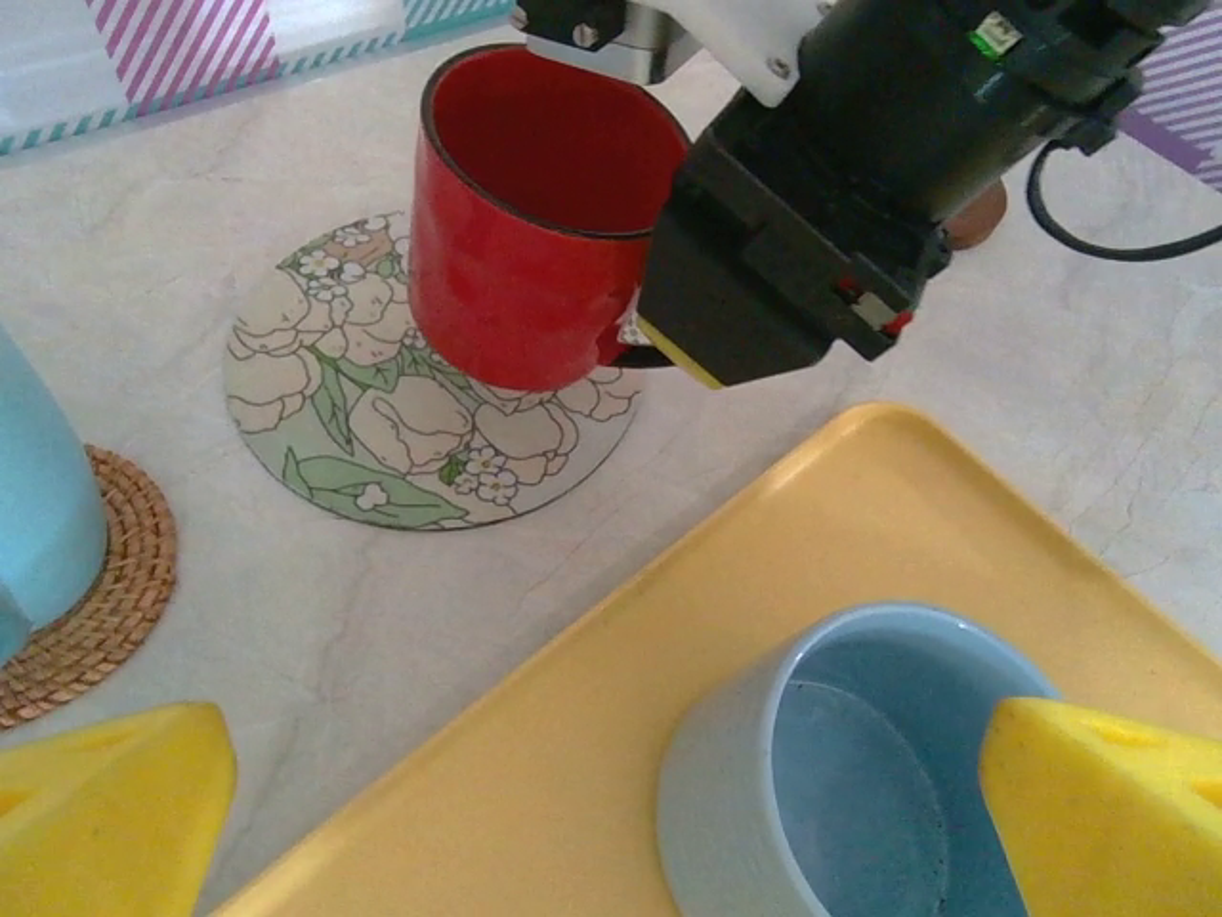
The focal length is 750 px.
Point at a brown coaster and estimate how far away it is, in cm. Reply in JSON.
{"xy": [69, 658], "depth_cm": 23.9}
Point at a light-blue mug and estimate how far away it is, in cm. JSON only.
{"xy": [52, 514], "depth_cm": 20.9}
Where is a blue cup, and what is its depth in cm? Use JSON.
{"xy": [821, 788], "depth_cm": 24.8}
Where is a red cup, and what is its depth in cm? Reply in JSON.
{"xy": [548, 161], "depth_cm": 27.0}
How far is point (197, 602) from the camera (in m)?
0.259
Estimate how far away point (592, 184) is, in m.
0.272
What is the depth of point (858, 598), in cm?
29.5
